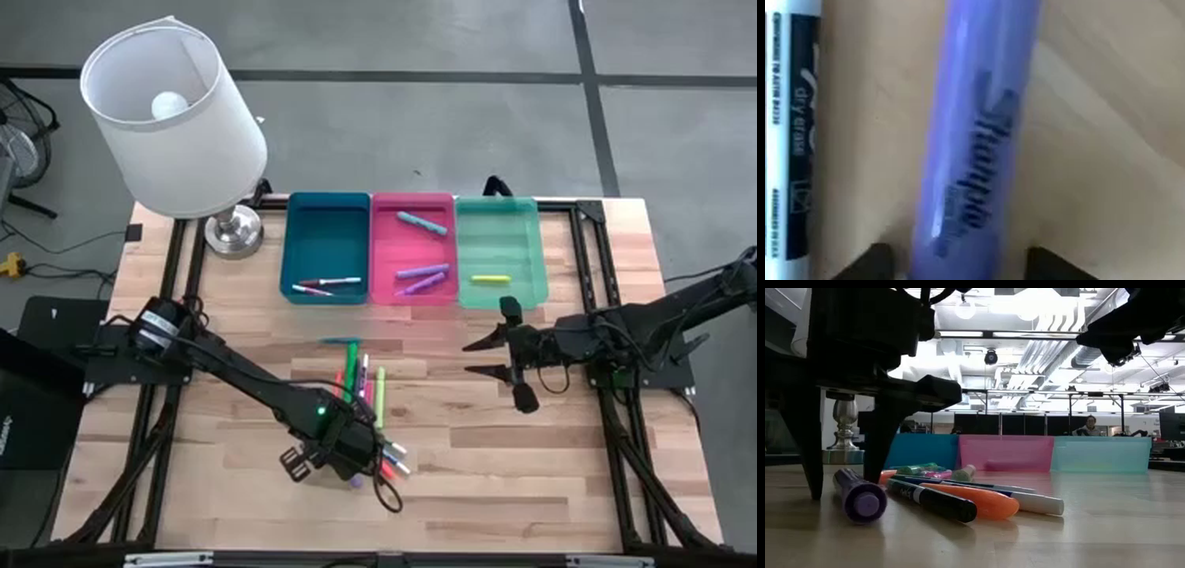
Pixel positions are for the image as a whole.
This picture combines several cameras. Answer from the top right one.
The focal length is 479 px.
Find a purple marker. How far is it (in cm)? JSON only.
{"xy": [973, 184], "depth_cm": 7.6}
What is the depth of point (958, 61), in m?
0.073
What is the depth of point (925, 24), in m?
0.080
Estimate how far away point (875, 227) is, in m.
0.091
